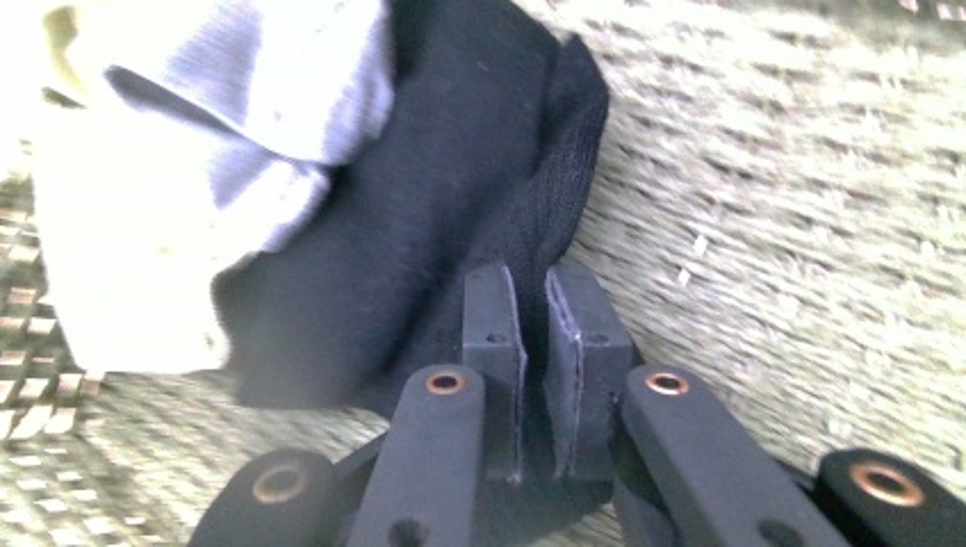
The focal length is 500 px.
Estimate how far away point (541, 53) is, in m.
0.156
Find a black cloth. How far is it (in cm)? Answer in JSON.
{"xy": [456, 199], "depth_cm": 14.5}
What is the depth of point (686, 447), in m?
0.059
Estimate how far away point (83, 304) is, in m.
0.140
